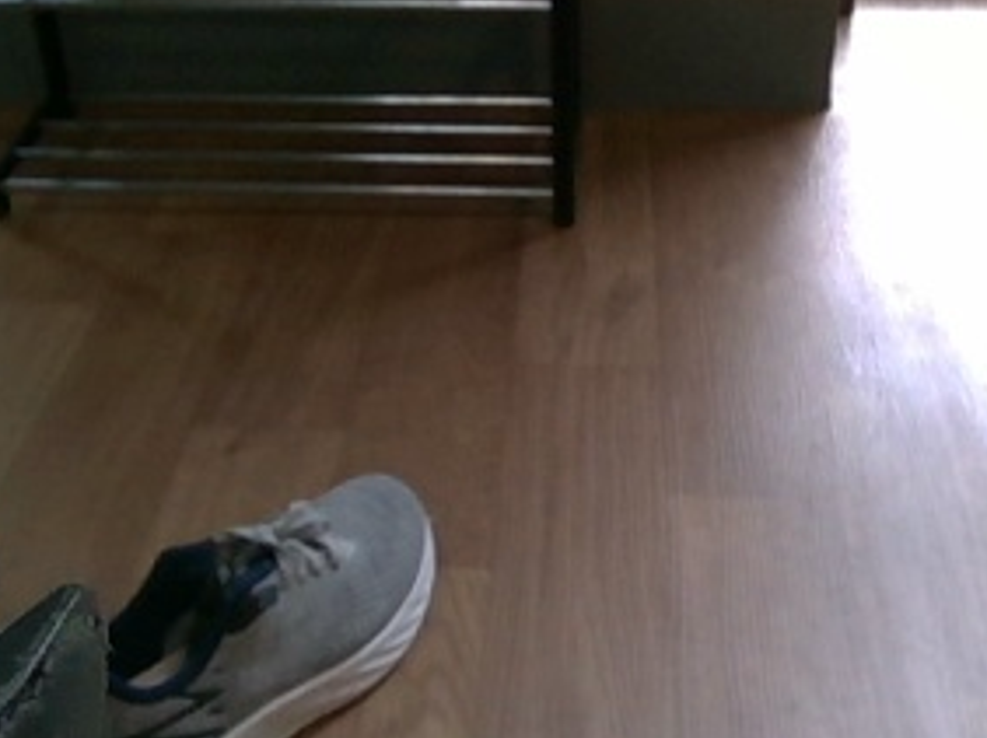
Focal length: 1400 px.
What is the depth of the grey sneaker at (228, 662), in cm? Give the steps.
Actual span ~ 10.2 cm
Edges: (148, 576), (294, 733)
Span in the image = sqrt((294 - 148)**2 + (733 - 576)**2) = 214 px
Depth = focal length * actual span / span in the image = 1400 * 10.2 / 214 = 66.7 cm
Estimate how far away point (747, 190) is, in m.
1.209
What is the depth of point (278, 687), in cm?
65.7
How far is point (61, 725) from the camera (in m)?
0.090
